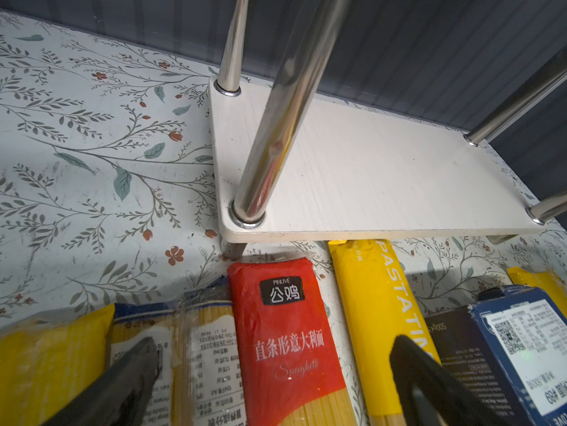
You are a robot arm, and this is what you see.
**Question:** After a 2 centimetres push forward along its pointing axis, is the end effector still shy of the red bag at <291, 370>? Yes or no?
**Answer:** yes

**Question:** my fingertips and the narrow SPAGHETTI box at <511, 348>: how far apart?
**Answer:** around 22.6 centimetres

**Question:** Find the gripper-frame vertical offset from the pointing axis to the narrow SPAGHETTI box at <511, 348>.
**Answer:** down by 9.3 centimetres

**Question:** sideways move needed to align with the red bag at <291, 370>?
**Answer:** right by 1.3 centimetres

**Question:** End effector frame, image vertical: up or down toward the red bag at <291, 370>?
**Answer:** down

